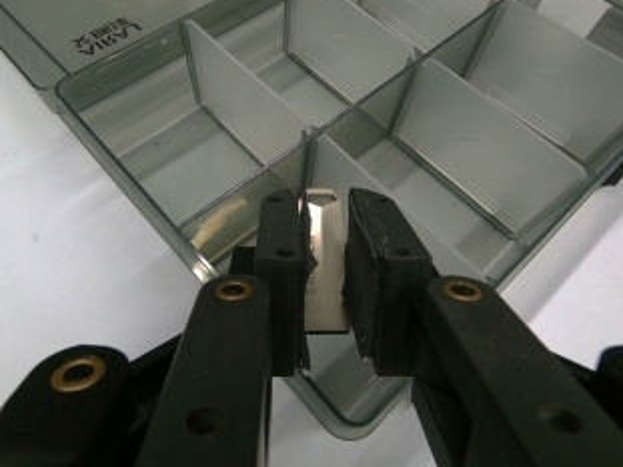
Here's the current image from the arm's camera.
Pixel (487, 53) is 0.02 m above the work surface.
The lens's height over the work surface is 0.14 m.
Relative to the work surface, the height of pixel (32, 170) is 0.00 m.
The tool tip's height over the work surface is 0.04 m.
